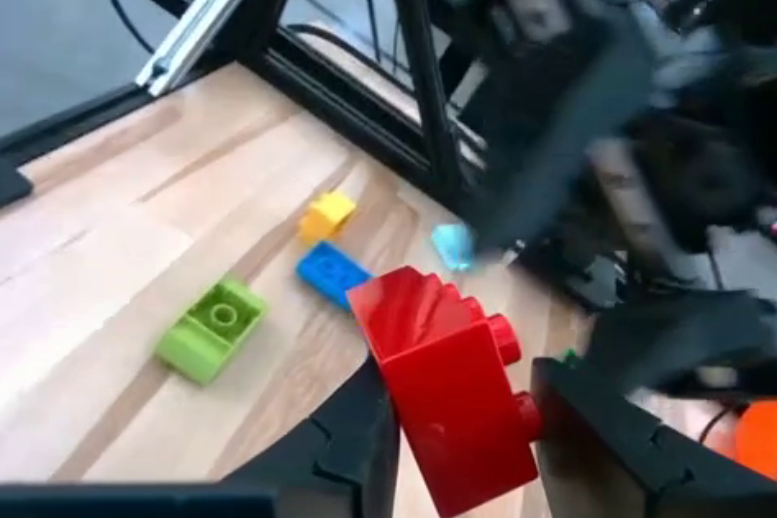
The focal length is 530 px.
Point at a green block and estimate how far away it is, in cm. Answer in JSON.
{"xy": [200, 341], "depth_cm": 27.3}
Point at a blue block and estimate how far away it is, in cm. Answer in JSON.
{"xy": [328, 269], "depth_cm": 36.5}
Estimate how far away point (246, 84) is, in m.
0.466
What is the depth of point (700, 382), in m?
0.213
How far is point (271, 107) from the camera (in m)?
0.464
